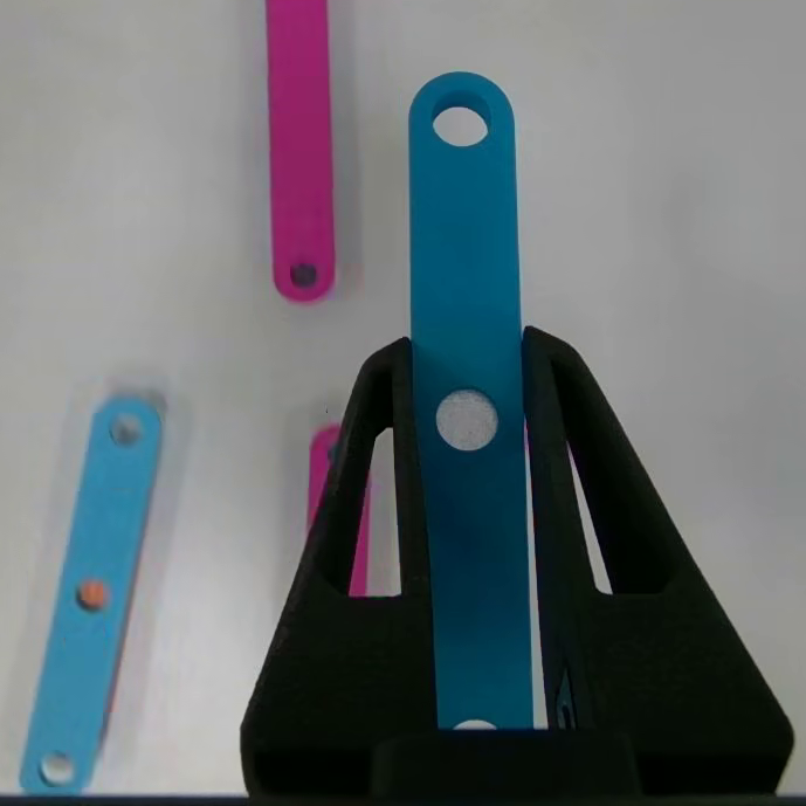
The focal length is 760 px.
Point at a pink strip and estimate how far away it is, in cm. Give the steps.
Position in the image: (295, 277)
Opposite edges: (270, 133), (330, 131)
Span in pixels = √((330 - 270)² + (133 - 131)²) = 60 px
Real span ≈ 1.9 cm
Distance = focal length × real span / span in pixels = 760 × 1.9 / 60 = 24.1 cm
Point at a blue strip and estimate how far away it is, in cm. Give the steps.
Position in the image: (82, 655)
Opposite edges: (58, 590), (128, 605)
Span in pixels = √((128 - 58)² + (605 - 590)²) = 72 px
Real span ≈ 2.1 cm
Distance = focal length × real span / span in pixels = 760 × 2.1 / 72 = 22.2 cm
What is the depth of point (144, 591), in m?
0.24
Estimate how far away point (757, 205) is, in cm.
28.8
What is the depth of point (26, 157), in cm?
24.1
